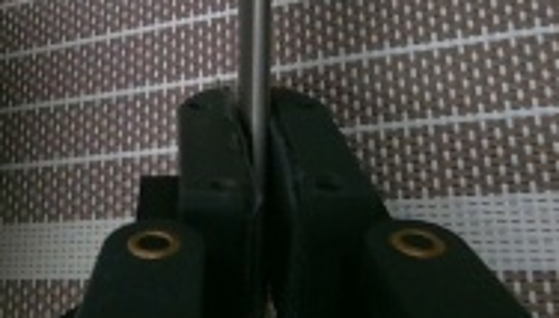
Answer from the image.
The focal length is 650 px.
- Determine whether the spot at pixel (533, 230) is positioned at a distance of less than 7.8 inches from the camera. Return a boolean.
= True
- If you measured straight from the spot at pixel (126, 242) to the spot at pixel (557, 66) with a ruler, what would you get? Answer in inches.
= 2.8
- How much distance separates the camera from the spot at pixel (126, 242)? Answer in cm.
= 7.2
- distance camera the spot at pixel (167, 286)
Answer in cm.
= 6.6
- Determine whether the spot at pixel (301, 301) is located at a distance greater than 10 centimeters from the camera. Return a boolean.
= False
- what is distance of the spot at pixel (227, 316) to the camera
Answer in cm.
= 8.2
